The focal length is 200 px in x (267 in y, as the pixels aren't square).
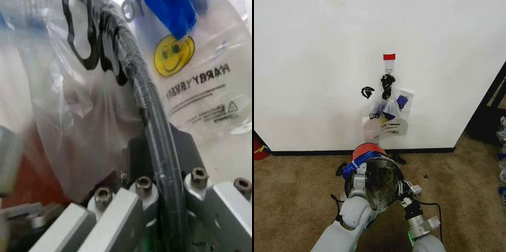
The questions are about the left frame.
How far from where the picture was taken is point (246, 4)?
35.1 centimetres

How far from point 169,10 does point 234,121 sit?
218 millimetres

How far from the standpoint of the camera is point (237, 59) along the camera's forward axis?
0.377 m

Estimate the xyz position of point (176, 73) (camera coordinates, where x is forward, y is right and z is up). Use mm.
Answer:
(413, 106, 82)

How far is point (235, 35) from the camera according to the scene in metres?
0.368

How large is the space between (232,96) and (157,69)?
0.161m

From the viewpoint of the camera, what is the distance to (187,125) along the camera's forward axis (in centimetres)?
43.7

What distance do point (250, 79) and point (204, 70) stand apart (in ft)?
0.282

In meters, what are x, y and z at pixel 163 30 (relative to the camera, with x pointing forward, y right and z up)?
(0.380, 0.072, 0.137)

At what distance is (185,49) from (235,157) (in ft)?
0.690

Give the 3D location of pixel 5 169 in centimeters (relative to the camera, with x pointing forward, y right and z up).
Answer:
(16.8, -10.0, -2.7)

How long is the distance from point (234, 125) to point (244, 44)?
123mm

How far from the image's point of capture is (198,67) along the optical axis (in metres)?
0.408

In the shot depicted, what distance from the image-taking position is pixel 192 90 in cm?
42.3

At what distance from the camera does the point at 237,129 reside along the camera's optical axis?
0.410 meters

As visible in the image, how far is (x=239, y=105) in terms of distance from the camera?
398 millimetres

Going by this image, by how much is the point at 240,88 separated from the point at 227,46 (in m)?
0.069

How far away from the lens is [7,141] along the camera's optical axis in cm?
17.5
